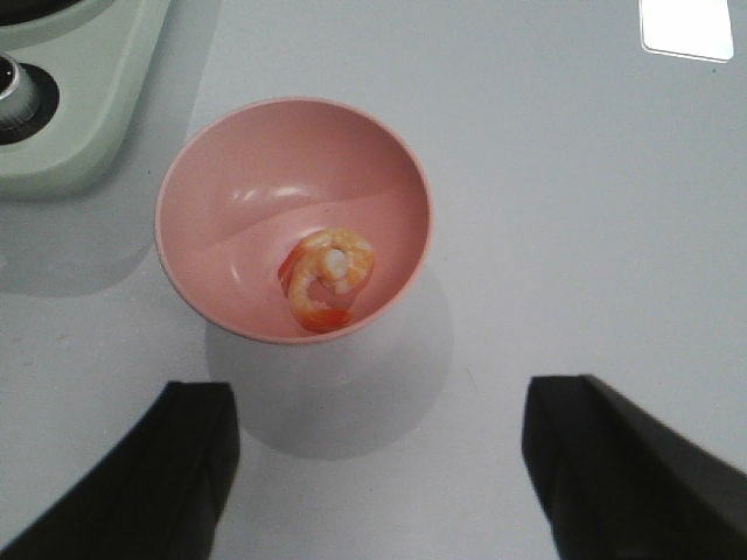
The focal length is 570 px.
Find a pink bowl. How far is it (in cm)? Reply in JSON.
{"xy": [284, 169], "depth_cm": 33.1}
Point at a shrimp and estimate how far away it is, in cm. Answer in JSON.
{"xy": [335, 257], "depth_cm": 30.5}
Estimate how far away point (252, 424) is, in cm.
30.2
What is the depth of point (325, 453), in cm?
29.8
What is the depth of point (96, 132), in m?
0.30
